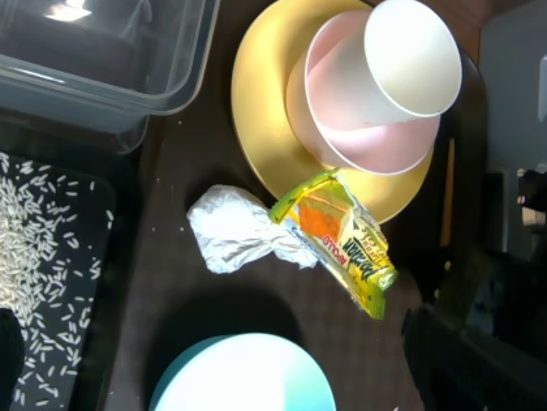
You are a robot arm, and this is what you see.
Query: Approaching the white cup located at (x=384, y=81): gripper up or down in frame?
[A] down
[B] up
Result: B
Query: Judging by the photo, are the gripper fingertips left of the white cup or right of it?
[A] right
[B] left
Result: B
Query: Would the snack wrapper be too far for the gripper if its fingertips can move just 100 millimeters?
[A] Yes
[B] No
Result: A
